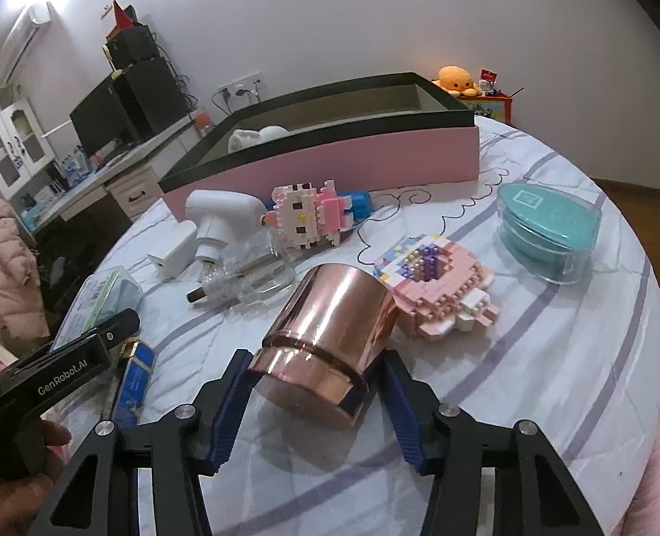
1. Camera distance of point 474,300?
approximately 0.110 m
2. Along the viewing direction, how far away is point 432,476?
approximately 0.081 m
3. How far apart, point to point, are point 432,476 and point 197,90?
approximately 1.618 m
